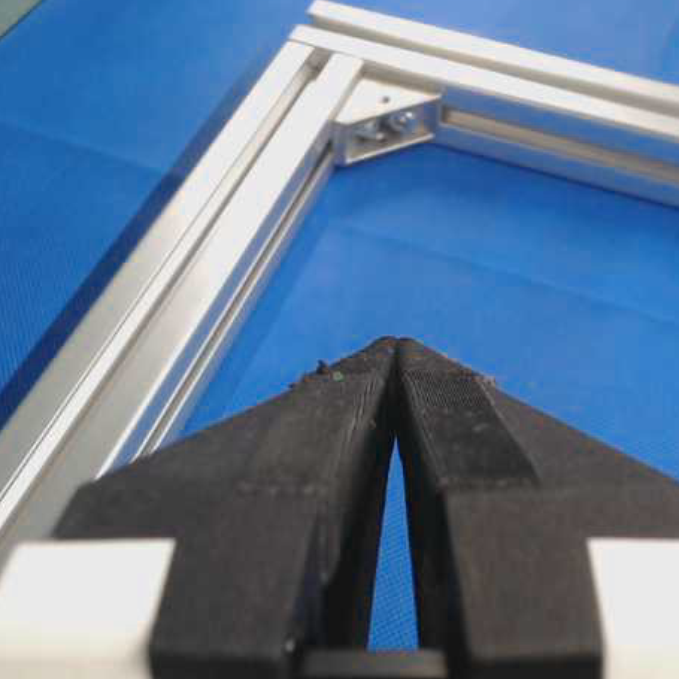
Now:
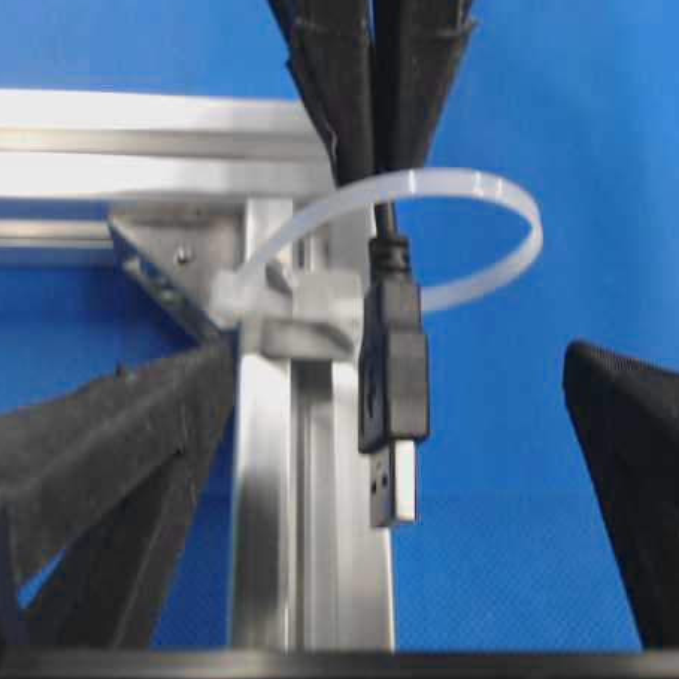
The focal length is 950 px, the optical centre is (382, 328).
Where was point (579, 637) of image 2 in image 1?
out of view
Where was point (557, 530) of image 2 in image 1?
out of view
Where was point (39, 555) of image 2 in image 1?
on the gripper
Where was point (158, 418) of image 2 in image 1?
on the gripper
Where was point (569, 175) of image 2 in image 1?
out of view
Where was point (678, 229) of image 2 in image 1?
out of view
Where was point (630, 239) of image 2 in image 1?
out of view
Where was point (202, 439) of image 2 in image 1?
on the gripper
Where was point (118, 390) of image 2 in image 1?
on the gripper
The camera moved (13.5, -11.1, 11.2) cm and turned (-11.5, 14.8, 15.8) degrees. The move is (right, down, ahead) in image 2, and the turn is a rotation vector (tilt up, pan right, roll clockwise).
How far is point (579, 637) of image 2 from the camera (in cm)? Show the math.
Match in image 1: out of view, so can't triangulate
Estimated depth ≈ 20.0 cm
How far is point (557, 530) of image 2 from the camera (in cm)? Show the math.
Match in image 1: out of view, so can't triangulate
Estimated depth ≈ 21.1 cm
